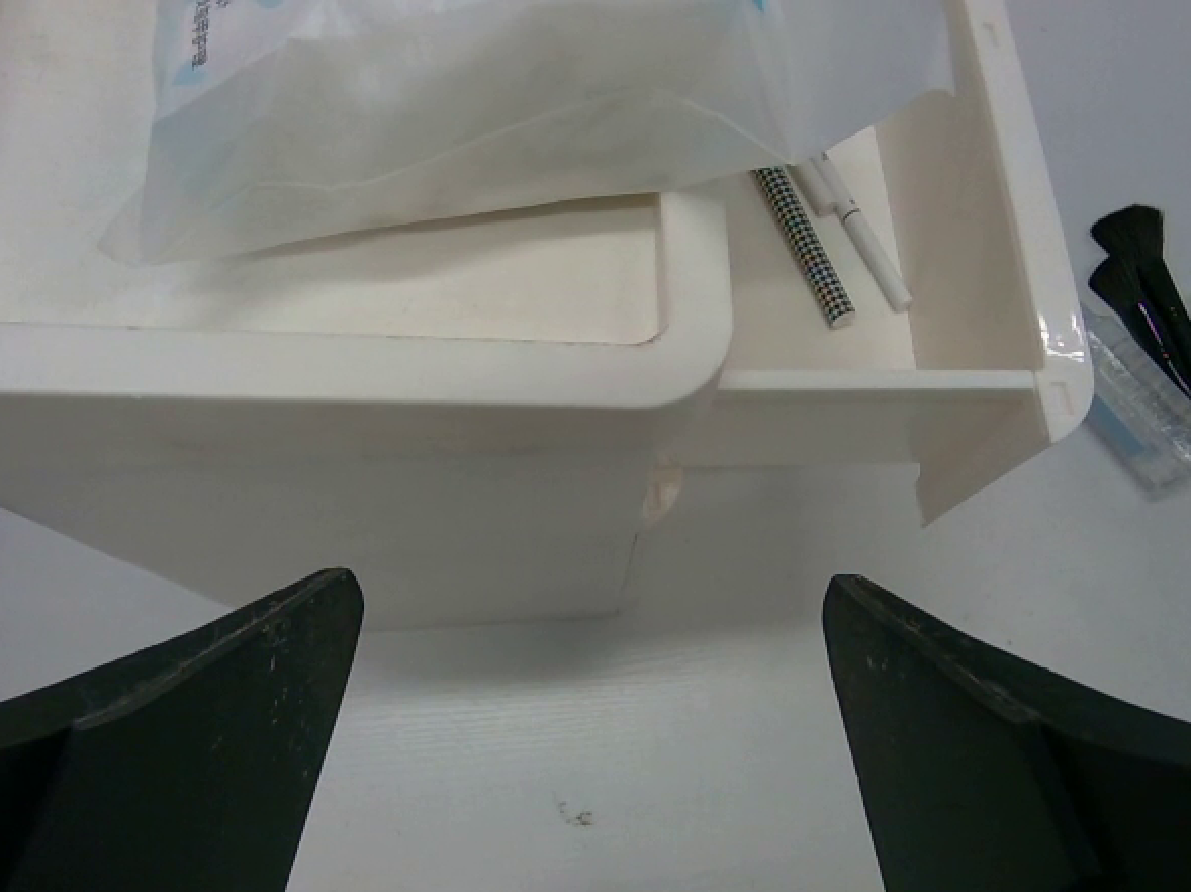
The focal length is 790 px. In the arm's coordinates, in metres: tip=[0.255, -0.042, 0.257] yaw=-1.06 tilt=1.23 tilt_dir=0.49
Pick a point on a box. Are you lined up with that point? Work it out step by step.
Box: pixel (468, 516)
Going straight down, the gripper lands at: (579, 708)
Error right in the picture ≈ -0.034 m
Error up in the picture ≈ 0.036 m
Picture right, in the arm's axes = (cos(yaw), sin(yaw)) = (cos(-1.06), sin(-1.06)) = (0.489, -0.872)
Picture up, in the arm's axes = (-sin(yaw), cos(yaw)) = (0.872, 0.489)
Move = error right · picture right + error up · picture up = -0.034 · (0.489, -0.872) + 0.036 · (0.872, 0.489) = (0.015, 0.047) m
New position = tip + move = (0.255, -0.042) + (0.015, 0.047) = (0.270, 0.005) m
Distance to move = √(0.015² + 0.047²) = 0.049 m
Lined up (within 0.02 m)? 0.049 ≥ 0.02, so no
